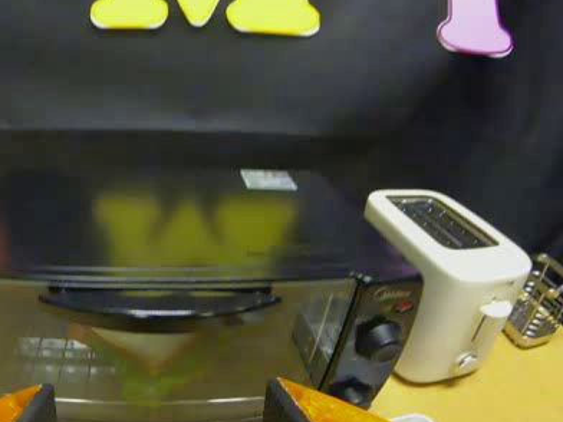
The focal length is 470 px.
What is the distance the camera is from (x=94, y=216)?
31.1 centimetres

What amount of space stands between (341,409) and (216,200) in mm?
262

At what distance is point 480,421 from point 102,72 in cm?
69.0

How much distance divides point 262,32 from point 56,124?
34.9 cm

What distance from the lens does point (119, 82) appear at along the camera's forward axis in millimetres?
607

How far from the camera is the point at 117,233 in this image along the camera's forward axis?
291 millimetres

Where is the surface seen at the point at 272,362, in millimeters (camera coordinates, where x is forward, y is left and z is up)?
(307, 2, -120)

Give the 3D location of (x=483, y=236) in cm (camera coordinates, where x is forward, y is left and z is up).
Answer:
(44.9, -21.4, -3.0)

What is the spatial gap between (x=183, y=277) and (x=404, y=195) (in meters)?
0.36

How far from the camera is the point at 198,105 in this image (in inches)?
25.79

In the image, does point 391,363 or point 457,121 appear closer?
point 391,363

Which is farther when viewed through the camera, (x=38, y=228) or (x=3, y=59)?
(x=3, y=59)

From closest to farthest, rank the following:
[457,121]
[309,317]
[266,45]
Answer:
[309,317] → [266,45] → [457,121]

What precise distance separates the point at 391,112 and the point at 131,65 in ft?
1.41

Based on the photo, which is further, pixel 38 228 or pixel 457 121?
pixel 457 121

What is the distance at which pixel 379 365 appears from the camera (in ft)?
1.06

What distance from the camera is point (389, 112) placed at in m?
0.75

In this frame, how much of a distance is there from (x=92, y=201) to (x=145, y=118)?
0.34 metres

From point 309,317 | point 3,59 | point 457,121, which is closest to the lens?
point 309,317

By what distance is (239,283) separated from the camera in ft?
0.86

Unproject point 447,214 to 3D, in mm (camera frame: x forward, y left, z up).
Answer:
(497, -190, -6)

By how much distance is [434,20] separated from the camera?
70.3 centimetres

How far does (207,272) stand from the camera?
0.26m
